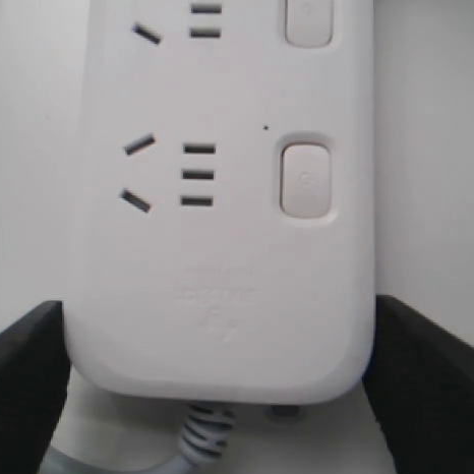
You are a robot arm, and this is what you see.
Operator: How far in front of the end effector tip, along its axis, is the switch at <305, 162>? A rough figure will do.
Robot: 1 centimetre.
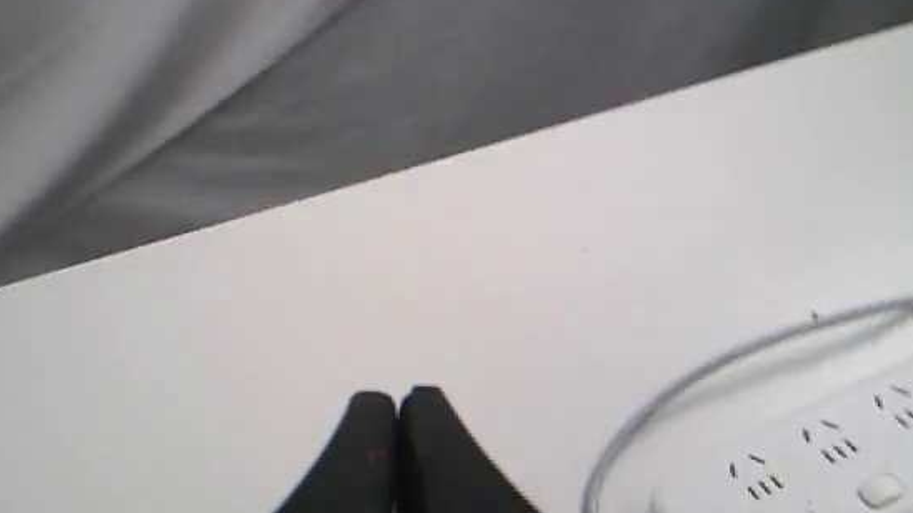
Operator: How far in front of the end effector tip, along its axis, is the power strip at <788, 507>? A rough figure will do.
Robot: 22 centimetres.
